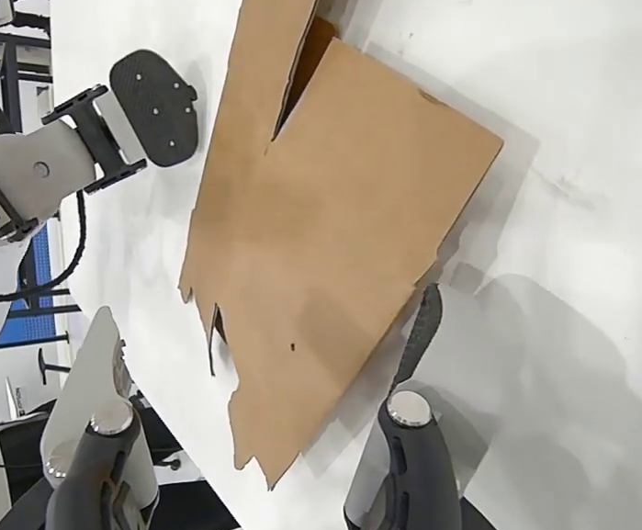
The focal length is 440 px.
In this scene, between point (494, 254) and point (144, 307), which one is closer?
point (494, 254)

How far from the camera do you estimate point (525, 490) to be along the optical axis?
0.367 feet

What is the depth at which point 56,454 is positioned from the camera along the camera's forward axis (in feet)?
0.26

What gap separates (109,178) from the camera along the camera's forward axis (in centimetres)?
24.9

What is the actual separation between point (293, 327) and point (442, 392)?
3.68 inches

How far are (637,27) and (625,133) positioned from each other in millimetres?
20

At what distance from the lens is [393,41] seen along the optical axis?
0.460 feet

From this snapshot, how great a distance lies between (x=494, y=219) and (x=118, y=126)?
0.21 metres

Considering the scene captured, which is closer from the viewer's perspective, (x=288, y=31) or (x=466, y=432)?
(x=466, y=432)

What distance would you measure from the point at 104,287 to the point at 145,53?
34.6cm

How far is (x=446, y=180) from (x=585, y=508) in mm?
85

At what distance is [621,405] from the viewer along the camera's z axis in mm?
95

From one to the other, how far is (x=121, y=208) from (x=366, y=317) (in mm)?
343

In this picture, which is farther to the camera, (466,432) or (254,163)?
(254,163)

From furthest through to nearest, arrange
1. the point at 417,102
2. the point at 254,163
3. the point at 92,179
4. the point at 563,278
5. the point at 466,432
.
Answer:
the point at 92,179 > the point at 254,163 > the point at 417,102 > the point at 563,278 > the point at 466,432

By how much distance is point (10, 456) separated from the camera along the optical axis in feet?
2.28

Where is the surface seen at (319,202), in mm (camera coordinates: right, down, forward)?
(-3, -21, 158)

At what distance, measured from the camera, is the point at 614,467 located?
96 millimetres

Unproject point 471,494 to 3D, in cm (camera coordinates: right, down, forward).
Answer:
(4.2, 6.5, 12.4)

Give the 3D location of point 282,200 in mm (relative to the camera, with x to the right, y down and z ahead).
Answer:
(-17, -24, 174)

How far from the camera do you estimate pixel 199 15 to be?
9.63 inches

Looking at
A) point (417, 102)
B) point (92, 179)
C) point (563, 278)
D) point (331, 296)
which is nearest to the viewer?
point (563, 278)

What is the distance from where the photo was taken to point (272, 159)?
0.18 metres
